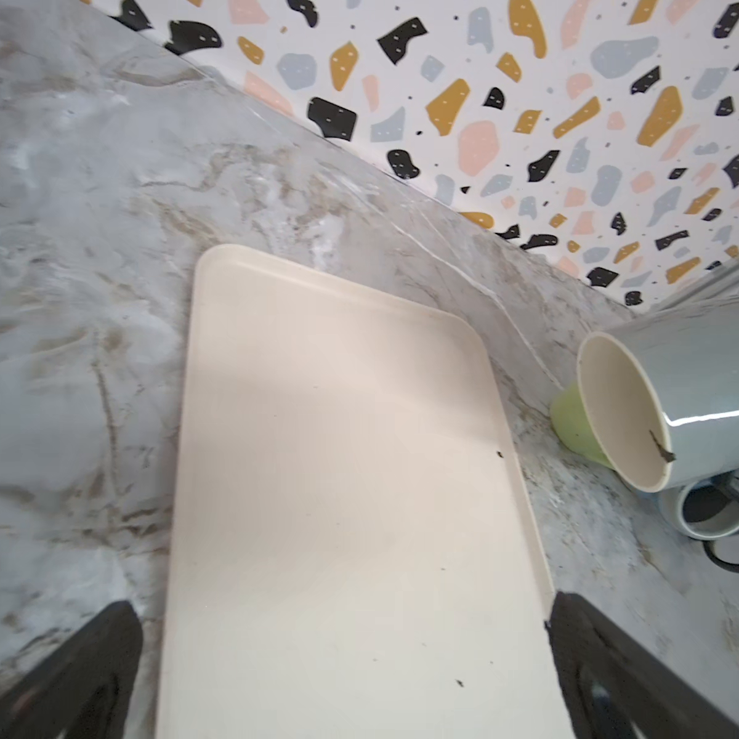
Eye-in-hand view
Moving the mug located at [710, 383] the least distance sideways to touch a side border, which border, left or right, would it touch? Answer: right
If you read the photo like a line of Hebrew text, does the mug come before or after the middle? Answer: before
